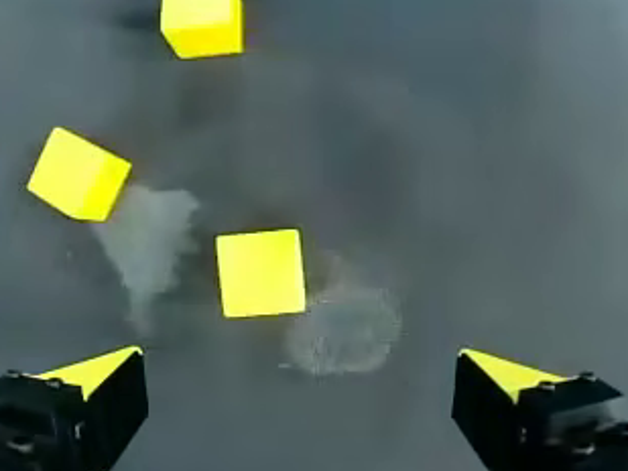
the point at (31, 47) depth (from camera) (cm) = 18.6
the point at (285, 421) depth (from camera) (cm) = 18.1
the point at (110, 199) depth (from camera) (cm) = 17.8
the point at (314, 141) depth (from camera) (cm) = 18.6
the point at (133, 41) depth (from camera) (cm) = 18.7
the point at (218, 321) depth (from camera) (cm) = 18.2
